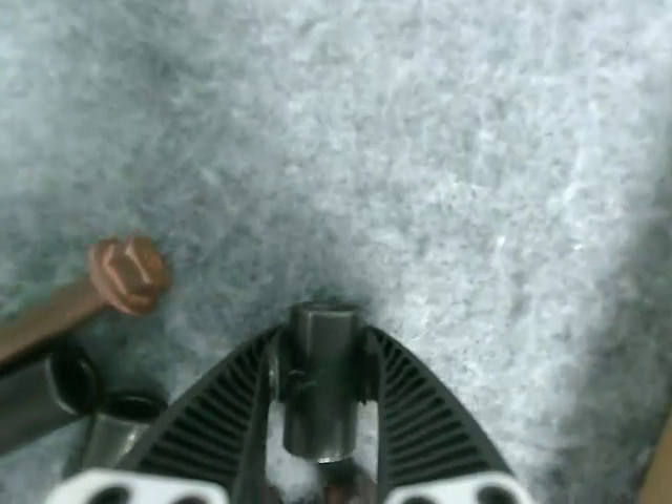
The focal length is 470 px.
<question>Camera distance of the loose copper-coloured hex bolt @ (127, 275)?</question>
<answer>10.6 centimeters.</answer>
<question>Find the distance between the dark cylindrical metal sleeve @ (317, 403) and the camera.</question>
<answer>10.6 centimeters.</answer>
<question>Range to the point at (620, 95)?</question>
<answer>12.0 centimeters.</answer>
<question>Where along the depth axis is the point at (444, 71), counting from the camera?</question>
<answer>11.9 centimeters.</answer>
